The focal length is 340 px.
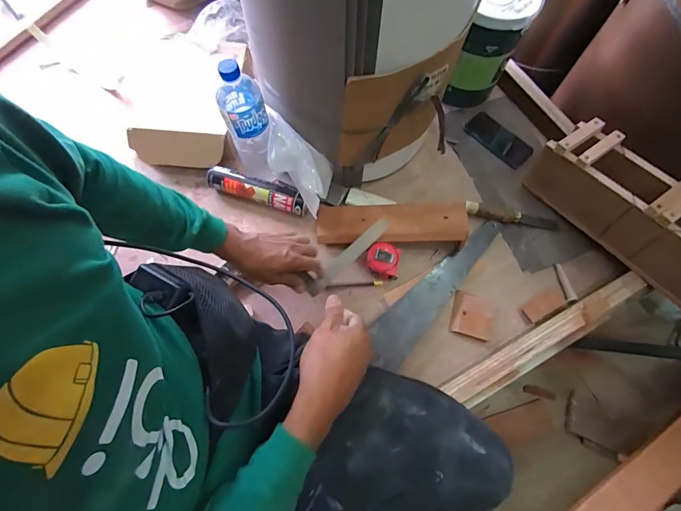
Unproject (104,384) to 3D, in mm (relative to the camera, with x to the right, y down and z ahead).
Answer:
(-138, 75, 197)

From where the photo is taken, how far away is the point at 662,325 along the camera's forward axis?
0.945 m

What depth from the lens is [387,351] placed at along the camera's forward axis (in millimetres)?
594

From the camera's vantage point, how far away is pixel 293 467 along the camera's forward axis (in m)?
0.324

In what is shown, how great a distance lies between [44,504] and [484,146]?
0.864 m

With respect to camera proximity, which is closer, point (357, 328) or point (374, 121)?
point (357, 328)

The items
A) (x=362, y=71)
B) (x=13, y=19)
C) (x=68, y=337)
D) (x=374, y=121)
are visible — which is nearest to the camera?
(x=68, y=337)

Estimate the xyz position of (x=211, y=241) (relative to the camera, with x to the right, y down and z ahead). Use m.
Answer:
(-0.181, -0.019, 0.471)

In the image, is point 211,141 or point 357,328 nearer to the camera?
point 357,328

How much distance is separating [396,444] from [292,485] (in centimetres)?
15.8

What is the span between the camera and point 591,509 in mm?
527

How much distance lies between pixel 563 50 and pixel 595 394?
2.922 ft

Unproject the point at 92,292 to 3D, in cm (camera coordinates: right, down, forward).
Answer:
(-14.2, 2.1, 19.4)

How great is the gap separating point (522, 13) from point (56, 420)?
856mm

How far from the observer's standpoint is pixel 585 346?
914 mm

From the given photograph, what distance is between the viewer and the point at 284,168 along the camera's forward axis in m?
0.606

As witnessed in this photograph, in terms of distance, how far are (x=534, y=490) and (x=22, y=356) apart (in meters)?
1.056

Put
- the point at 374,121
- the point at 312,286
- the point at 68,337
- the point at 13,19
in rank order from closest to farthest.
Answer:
the point at 68,337
the point at 374,121
the point at 312,286
the point at 13,19

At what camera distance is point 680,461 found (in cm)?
60.0

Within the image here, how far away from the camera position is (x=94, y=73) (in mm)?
876

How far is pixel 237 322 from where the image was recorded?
1.269 feet

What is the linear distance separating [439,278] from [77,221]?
1.860 feet

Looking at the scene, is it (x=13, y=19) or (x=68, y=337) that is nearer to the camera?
(x=68, y=337)
